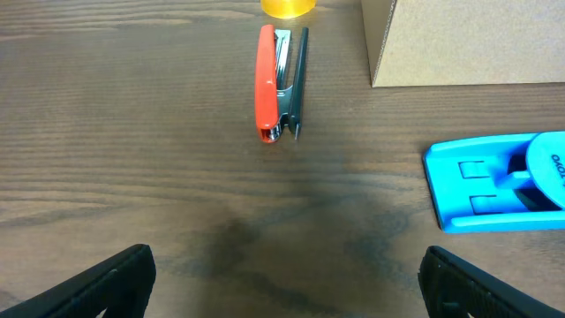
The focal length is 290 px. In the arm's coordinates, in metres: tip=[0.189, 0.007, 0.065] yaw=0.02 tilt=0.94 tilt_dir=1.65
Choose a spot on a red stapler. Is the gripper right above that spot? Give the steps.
Red stapler: at (277, 100)
Going straight down, the gripper lands at: (293, 280)
Offset right in the image ≈ -0.010 m
Offset up in the image ≈ 0.114 m
Image right, in the arm's axes = (cos(yaw), sin(yaw)) = (cos(0.02), sin(0.02)) = (1.000, 0.020)
Image up, in the arm's axes = (-sin(yaw), cos(yaw)) = (-0.020, 1.000)
Move = offset right × image right + offset up × image up = -0.010 × (1.000, 0.020) + 0.114 × (-0.020, 1.000) = (-0.012, 0.114) m
New position = tip + move = (0.189, 0.007) + (-0.012, 0.114) = (0.177, 0.121) m
Distance to move = √((-0.012)² + 0.114²) = 0.115 m
Lined up (within 0.02 m)? 0.115 ≥ 0.02, so no
